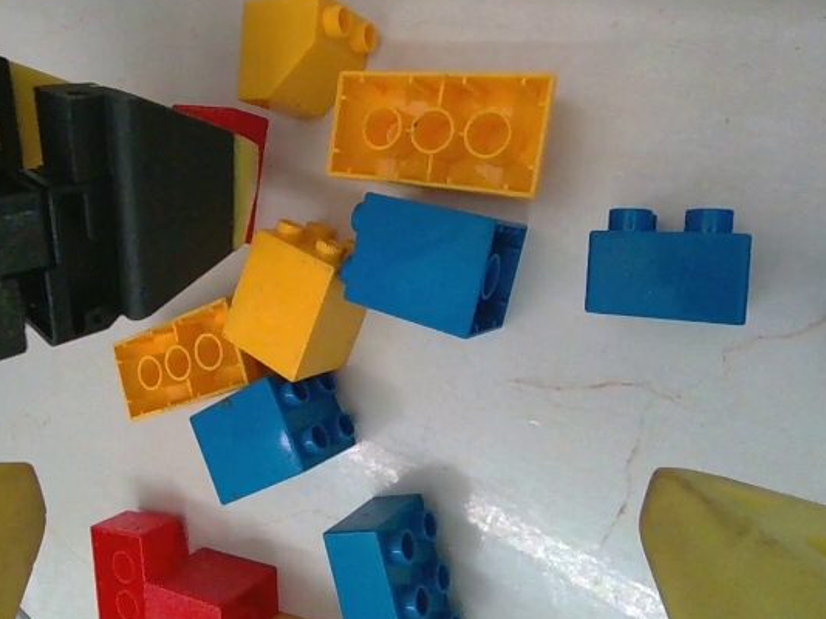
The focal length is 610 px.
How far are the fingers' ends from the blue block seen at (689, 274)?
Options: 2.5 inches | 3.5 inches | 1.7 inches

3.5 inches

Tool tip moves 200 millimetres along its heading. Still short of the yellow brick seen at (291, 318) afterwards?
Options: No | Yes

No

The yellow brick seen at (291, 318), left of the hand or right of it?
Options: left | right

left

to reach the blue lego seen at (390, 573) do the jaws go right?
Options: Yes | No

Yes

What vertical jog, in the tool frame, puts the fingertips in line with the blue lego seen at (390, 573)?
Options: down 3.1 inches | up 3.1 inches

down 3.1 inches

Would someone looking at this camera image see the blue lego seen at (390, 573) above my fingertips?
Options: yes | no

no

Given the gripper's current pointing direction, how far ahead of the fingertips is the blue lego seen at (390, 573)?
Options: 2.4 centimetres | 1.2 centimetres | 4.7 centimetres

4.7 centimetres

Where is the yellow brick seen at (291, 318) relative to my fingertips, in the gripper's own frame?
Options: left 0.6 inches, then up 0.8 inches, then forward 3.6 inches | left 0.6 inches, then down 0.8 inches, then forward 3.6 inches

left 0.6 inches, then down 0.8 inches, then forward 3.6 inches

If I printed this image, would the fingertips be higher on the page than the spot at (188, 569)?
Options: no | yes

yes

